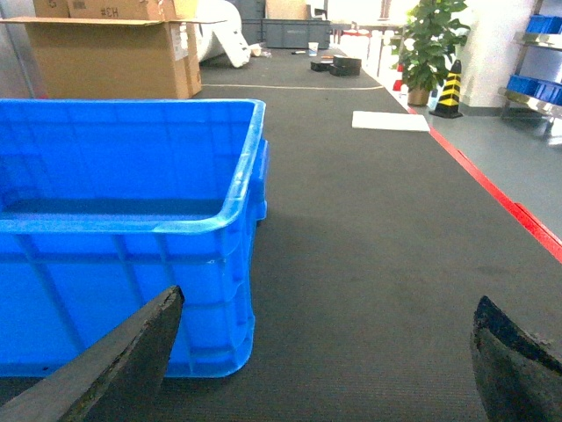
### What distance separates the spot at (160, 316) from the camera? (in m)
Approximately 0.088 metres.

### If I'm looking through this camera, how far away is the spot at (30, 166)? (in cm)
Around 54.5 centimetres.

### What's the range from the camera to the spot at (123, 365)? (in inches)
I'd estimate 2.8 inches.

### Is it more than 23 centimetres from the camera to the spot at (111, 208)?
Yes

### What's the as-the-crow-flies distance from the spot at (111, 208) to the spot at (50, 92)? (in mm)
~888 millimetres

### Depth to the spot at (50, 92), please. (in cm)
It's 115.3 centimetres away.

